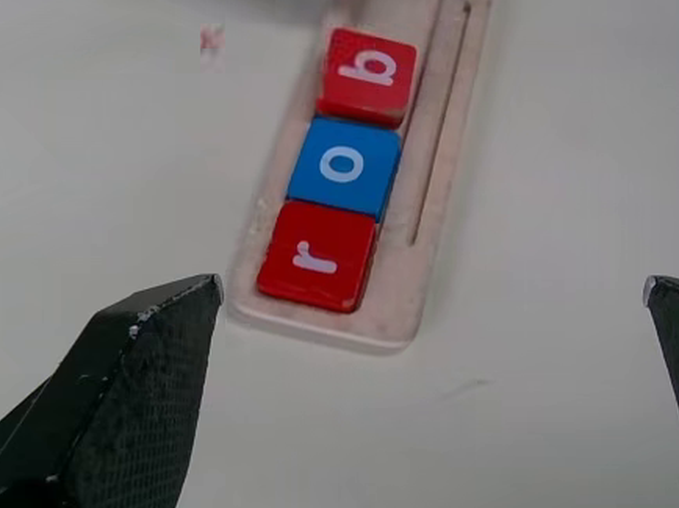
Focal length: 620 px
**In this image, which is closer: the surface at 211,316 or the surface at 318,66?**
surface at 211,316

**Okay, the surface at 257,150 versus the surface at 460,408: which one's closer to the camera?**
surface at 460,408

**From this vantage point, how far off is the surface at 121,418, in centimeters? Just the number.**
6.8

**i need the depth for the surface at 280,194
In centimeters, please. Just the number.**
19.8

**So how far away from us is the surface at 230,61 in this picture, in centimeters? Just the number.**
22.4

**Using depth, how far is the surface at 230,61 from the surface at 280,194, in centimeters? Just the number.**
6.0

